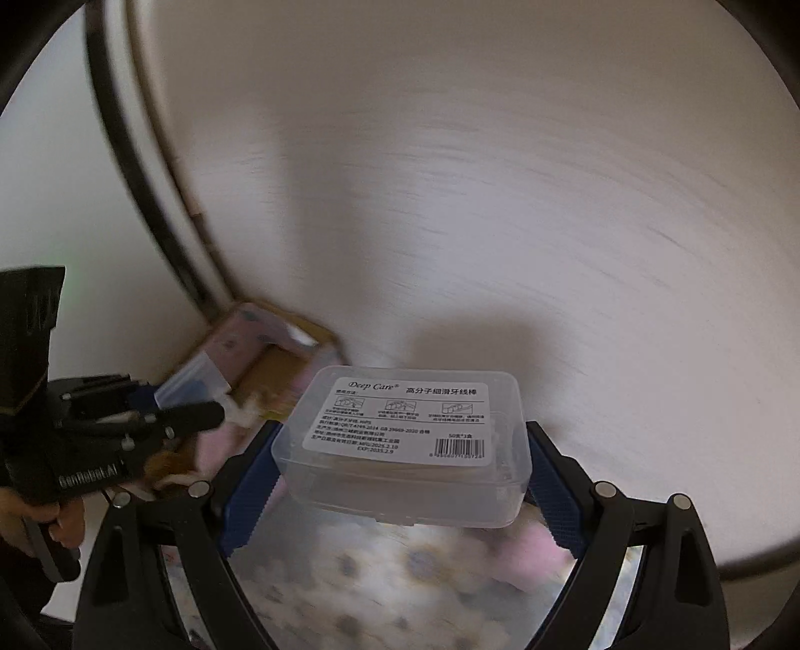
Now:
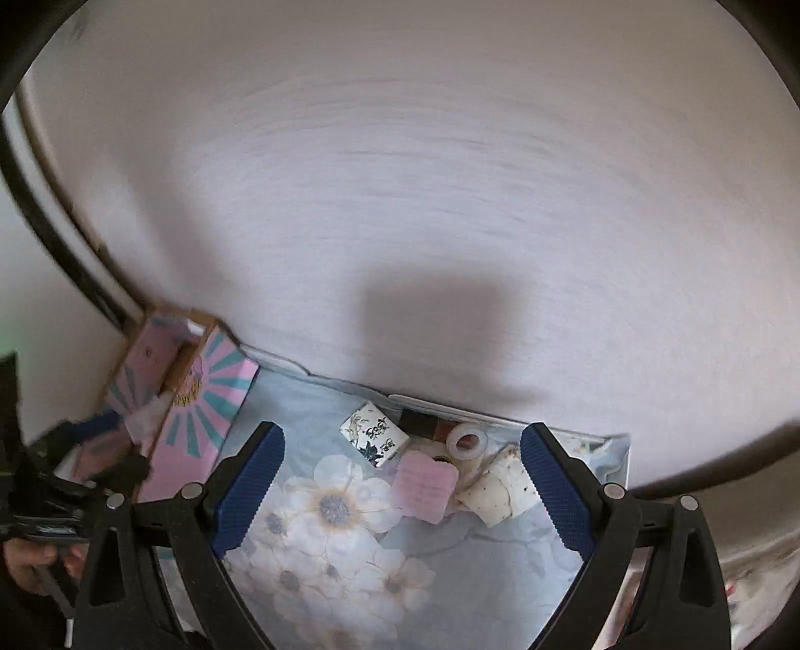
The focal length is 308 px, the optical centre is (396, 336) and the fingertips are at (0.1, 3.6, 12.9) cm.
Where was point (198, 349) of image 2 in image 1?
[306, 367]
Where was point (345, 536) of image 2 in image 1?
[427, 592]
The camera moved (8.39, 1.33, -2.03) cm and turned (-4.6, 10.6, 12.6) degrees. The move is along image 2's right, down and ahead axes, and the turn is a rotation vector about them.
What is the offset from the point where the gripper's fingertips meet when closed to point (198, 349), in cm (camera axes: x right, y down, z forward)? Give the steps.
Same point in image 1: (306, 367)
Lens distortion: too large to triangulate
Depth by eye ≈ 28.6 cm
Right of the camera ≈ -21.6 cm
Down from the camera ≈ 1.5 cm
Offset = (right, down, depth) − fingertips = (-21.6, 1.5, 28.6) − (0.1, 3.6, 12.9) = (-21.7, -2.1, 15.7) cm
Between the fingers? no
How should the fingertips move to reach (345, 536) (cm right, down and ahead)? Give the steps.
Same point in image 1: (427, 592)
Lens distortion: too large to triangulate
Depth by eye ≈ 24.3 cm
Right of the camera ≈ -4.8 cm
Down from the camera ≈ 18.9 cm
Offset = (right, down, depth) − fingertips = (-4.8, 18.9, 24.3) − (0.1, 3.6, 12.9) = (-4.9, 15.3, 11.4) cm
Between the fingers? no
